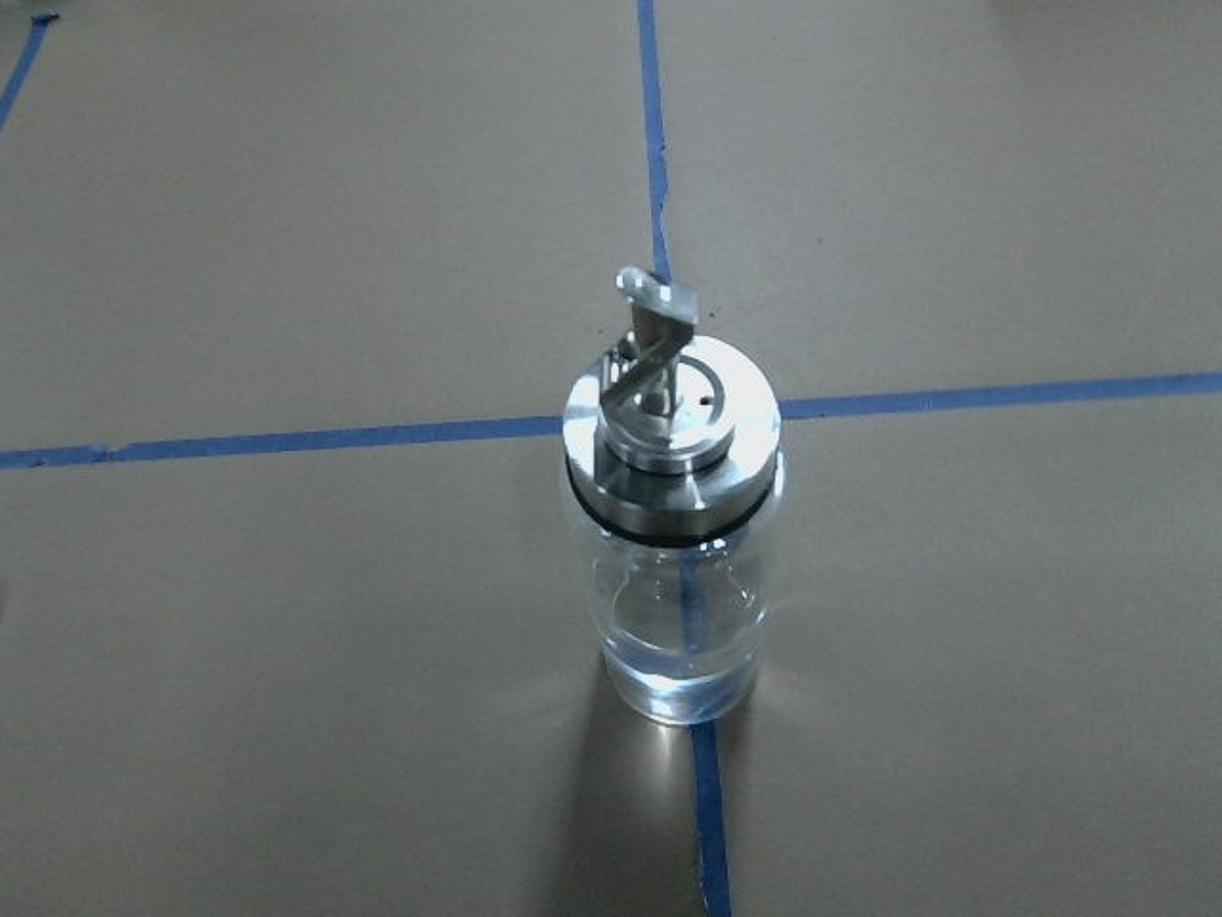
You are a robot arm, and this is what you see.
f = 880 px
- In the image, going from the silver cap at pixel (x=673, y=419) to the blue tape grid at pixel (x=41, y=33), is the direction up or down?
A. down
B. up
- B
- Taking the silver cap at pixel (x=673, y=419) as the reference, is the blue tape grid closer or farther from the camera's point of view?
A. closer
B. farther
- B
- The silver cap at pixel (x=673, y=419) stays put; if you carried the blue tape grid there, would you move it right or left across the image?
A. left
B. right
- B
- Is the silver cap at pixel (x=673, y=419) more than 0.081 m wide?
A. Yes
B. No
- B
